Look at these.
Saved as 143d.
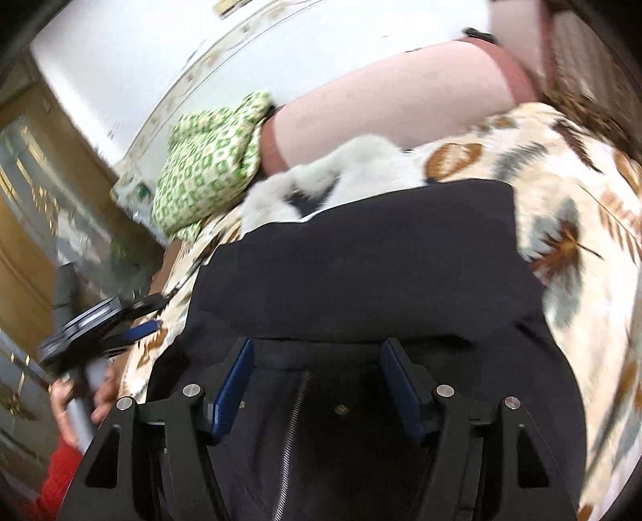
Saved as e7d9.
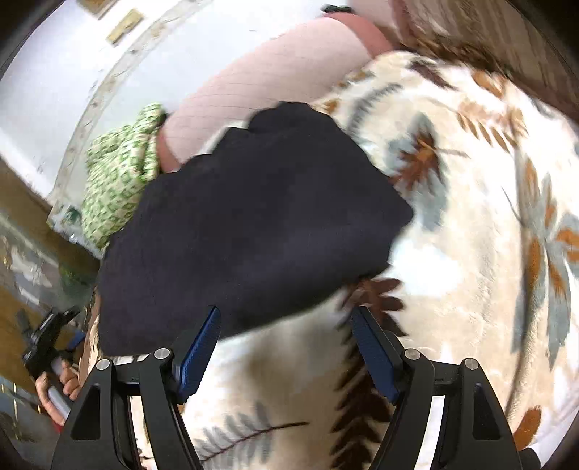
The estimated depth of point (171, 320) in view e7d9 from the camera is 178 mm.
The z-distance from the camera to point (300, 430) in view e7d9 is 127 mm.
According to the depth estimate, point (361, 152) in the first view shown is 350 mm from the camera.
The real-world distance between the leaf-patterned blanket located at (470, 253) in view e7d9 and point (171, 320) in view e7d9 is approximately 258 mm.
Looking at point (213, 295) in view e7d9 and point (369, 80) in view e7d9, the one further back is point (369, 80) in view e7d9.
